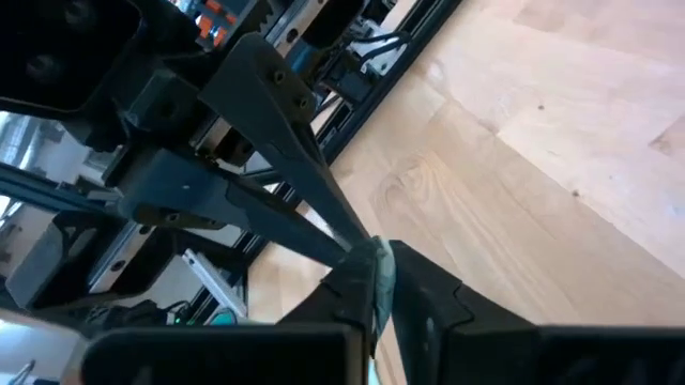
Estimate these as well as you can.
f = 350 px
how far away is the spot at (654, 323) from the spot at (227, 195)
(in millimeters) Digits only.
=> 209
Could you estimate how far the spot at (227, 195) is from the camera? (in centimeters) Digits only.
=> 12.7
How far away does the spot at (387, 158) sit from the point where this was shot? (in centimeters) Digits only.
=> 40.9
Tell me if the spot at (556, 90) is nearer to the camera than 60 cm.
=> Yep.
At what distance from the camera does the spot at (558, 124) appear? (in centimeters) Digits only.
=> 25.4
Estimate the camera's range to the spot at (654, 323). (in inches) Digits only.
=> 6.6
